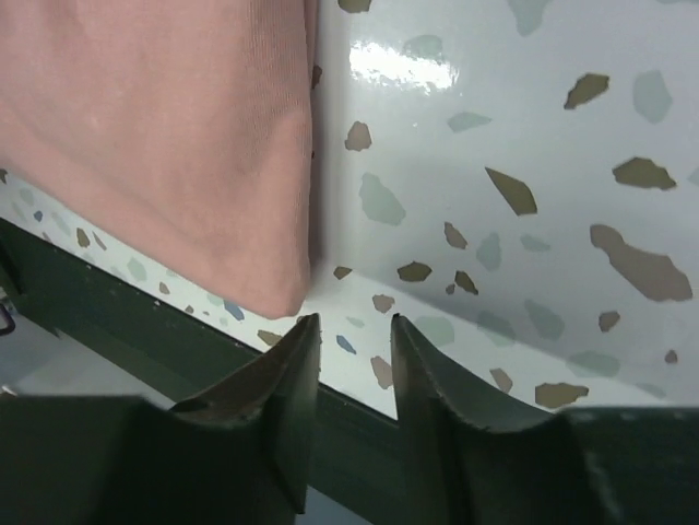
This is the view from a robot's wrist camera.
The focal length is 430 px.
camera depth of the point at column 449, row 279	15.0 cm
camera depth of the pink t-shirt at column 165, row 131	14.8 cm
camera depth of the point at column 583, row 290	12.7 cm
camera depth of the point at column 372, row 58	12.0 cm
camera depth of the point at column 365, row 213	15.2 cm
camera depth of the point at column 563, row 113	10.5 cm
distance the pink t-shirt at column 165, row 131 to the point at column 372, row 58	7.7 cm
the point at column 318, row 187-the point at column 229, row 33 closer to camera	The point at column 229, row 33
